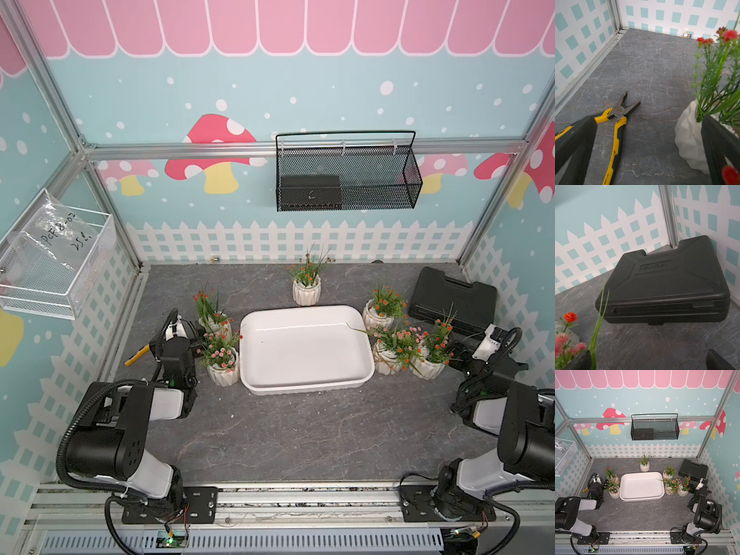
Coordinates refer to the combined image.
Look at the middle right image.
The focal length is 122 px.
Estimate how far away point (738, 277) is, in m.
0.245
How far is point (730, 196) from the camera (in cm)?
19.2
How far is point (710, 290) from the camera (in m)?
0.168
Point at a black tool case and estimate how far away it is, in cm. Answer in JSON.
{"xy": [666, 286], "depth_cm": 20.2}
